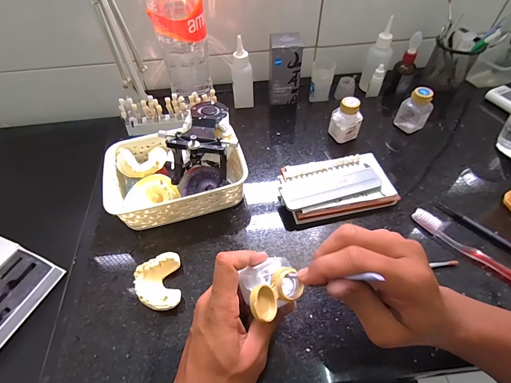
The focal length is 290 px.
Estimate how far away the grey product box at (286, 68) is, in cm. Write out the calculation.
Opposite edges: (287, 32), (285, 104)
Actual span: about 14.1 cm
Span in pixels = sqrt((287 - 285)^2 + (104 - 32)^2) = 72 px
Depth = focal length * actual span / span in pixels = 290 * 14.1 / 72 = 56.8 cm
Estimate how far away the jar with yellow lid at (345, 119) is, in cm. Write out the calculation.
Opposite edges: (354, 96), (338, 143)
Actual span: about 8.6 cm
Span in pixels = sqrt((354 - 338)^2 + (143 - 96)^2) = 50 px
Depth = focal length * actual span / span in pixels = 290 * 8.6 / 50 = 49.9 cm
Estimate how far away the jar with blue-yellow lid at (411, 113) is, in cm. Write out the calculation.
Opposite edges: (428, 87), (403, 131)
Actual span: about 8.9 cm
Span in pixels = sqrt((428 - 403)^2 + (131 - 87)^2) = 51 px
Depth = focal length * actual span / span in pixels = 290 * 8.9 / 51 = 50.6 cm
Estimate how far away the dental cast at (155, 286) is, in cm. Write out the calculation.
Opposite edges: (163, 253), (163, 311)
Actual span: about 7.3 cm
Span in pixels = 311 - 253 = 58 px
Depth = focal length * actual span / span in pixels = 290 * 7.3 / 58 = 36.5 cm
